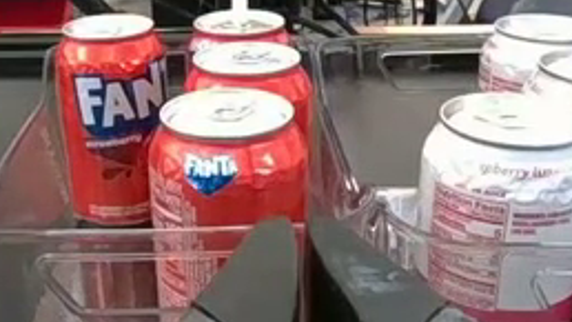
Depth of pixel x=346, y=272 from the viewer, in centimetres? Maybe 8.4 centimetres.
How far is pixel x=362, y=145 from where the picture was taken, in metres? About 0.536 metres.
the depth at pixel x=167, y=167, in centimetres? 27.2 centimetres from the camera.
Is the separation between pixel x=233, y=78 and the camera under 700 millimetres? yes
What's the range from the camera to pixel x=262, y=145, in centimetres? Roughly 27.0 centimetres.
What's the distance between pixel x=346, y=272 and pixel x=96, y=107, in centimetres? Best guess: 27.6 centimetres.
